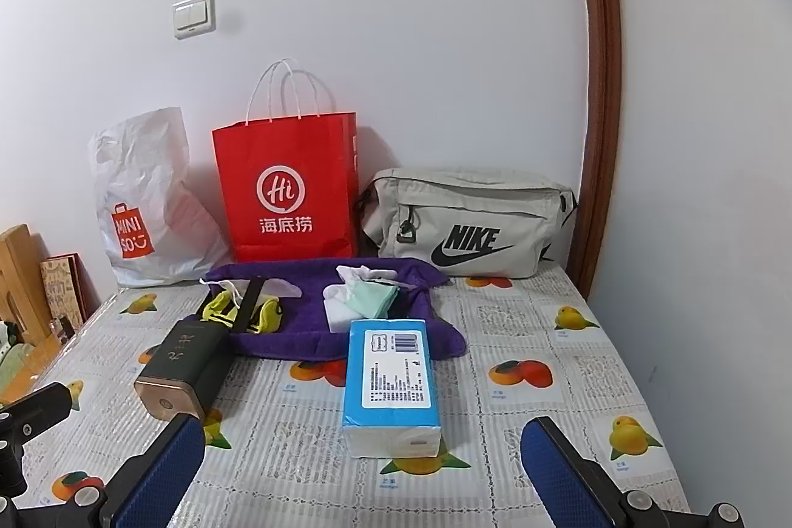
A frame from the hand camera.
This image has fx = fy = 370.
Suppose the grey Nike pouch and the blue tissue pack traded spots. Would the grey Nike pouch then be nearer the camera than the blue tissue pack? yes
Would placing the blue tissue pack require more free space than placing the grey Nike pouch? no
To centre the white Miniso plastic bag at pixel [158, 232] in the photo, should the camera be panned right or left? left
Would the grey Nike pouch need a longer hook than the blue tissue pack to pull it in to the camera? yes
